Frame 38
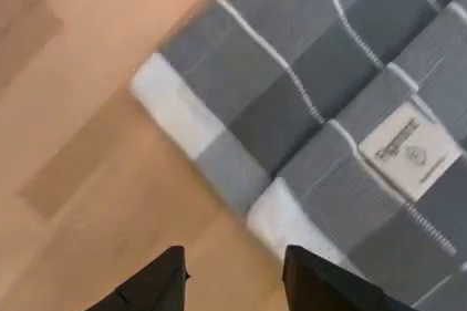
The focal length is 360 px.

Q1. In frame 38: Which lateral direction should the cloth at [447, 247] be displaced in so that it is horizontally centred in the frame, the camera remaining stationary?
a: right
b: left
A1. b: left

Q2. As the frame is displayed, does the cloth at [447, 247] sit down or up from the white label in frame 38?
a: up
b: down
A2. b: down

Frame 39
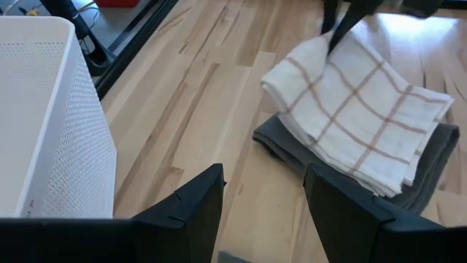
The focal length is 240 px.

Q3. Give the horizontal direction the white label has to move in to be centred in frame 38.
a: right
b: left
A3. b: left

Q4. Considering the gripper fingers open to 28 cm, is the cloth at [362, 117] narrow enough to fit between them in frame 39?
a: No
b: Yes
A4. b: Yes

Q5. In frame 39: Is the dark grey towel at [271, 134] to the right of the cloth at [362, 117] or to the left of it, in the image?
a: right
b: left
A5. b: left

